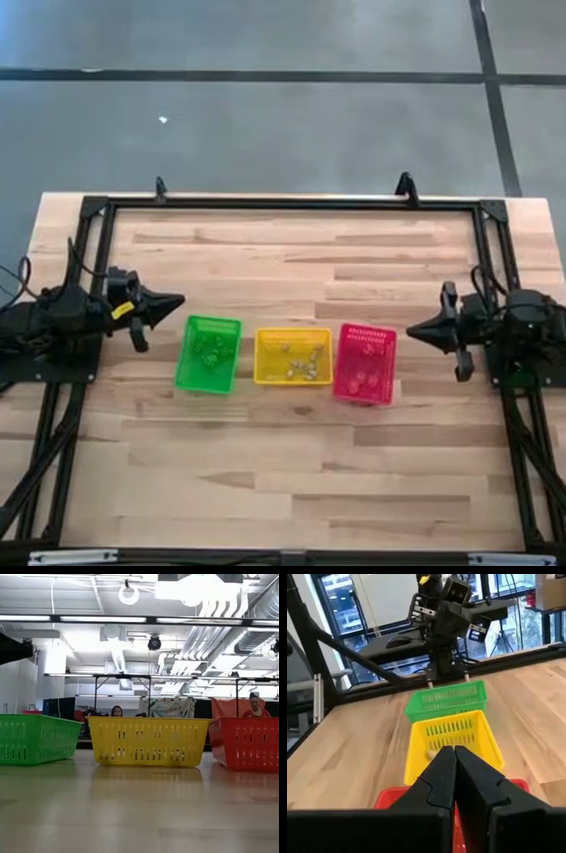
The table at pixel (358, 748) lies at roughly four hundred ninety-eight millimetres from the camera.
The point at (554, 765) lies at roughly three hundred twenty-nine millimetres from the camera.
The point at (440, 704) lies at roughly five hundred forty-eight millimetres from the camera.
